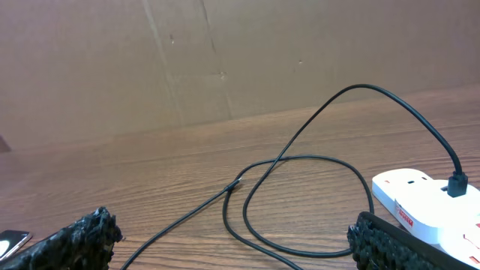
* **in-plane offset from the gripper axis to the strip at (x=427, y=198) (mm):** right by 179, then down by 79
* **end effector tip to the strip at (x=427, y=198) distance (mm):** 226
